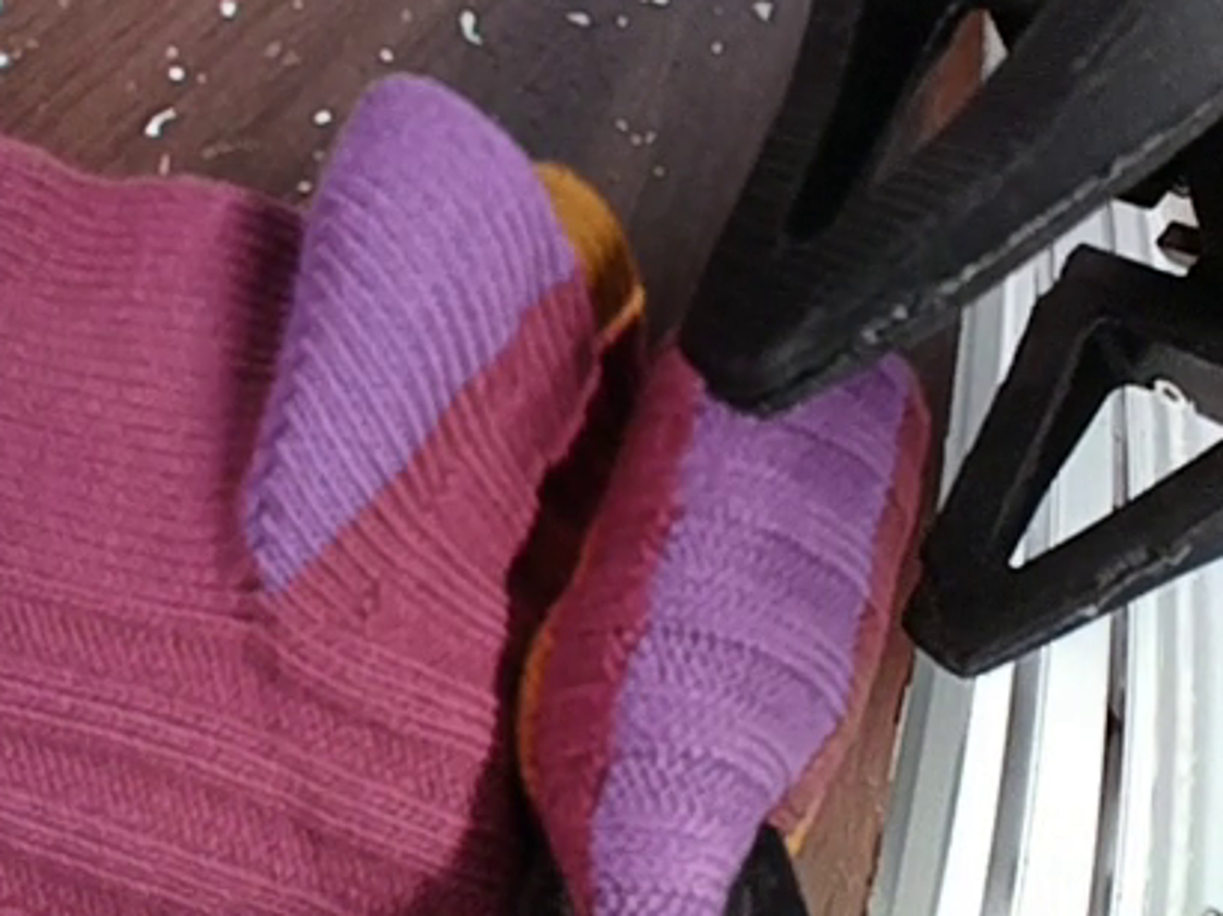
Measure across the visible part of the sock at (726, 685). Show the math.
Physical size ≈ 3.1 cm
Edges: (551, 613), (840, 733)
Size in pixels = √((840 − 551)² + (733 − 613)²) = 313 px
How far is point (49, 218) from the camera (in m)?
0.089
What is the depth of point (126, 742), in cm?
7.5
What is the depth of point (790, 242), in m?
0.095
